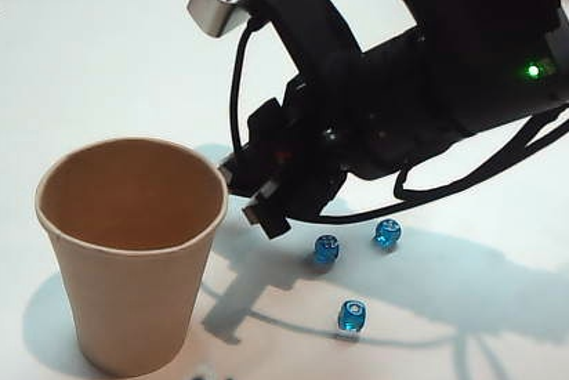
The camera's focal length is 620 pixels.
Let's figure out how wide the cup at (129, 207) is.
It measures about 6.6 centimetres.

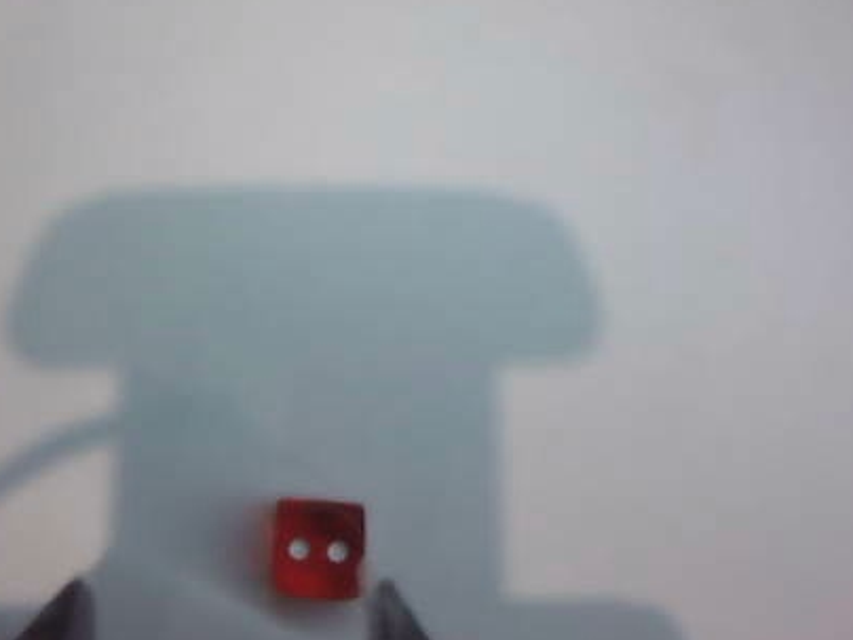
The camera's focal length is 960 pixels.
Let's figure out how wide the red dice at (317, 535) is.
It measures about 1.2 centimetres.

